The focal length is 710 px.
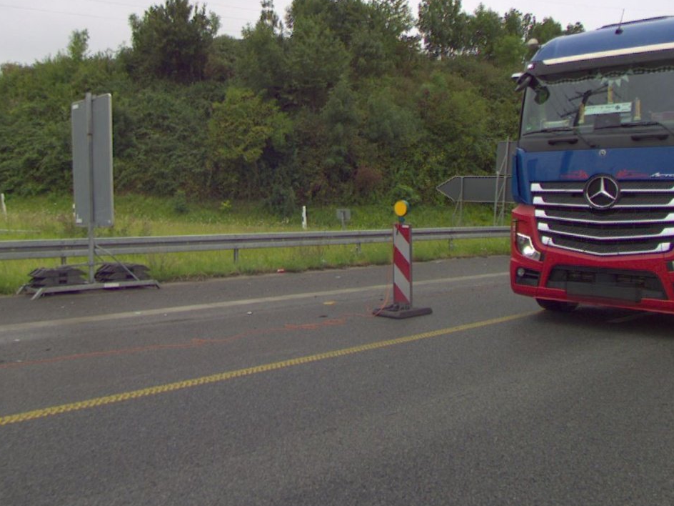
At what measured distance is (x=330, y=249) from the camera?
17.9m

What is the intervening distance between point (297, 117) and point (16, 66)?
27.6 metres

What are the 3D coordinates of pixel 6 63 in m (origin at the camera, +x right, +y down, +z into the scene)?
(-29.14, -16.12, 58.12)

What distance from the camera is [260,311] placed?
9.37 metres

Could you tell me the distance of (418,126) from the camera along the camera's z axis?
43.1m

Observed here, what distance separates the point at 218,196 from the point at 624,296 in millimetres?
33163

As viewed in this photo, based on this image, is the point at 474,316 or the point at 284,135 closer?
the point at 474,316

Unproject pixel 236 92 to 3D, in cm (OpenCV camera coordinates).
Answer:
(-578, -889, 4022)

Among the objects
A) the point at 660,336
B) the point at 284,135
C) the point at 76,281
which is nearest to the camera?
the point at 660,336

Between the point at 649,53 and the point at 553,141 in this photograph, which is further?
the point at 553,141

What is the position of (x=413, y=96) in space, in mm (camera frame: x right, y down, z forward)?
(4611, -9448, 45438)

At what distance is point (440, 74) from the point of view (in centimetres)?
4675

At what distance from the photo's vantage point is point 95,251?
1220 centimetres

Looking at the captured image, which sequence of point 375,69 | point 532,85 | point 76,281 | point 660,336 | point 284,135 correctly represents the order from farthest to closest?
point 375,69 → point 284,135 → point 76,281 → point 532,85 → point 660,336

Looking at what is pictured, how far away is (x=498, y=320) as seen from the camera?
940 cm

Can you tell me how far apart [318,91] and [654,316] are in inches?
1448

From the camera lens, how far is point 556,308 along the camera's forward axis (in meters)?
10.6

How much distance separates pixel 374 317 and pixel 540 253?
2248 millimetres

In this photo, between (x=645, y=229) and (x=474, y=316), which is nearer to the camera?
(x=645, y=229)

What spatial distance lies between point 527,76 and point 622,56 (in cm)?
108

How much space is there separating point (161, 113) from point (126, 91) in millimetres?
5472

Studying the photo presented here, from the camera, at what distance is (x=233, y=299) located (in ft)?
33.8

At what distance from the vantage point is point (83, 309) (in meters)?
8.94
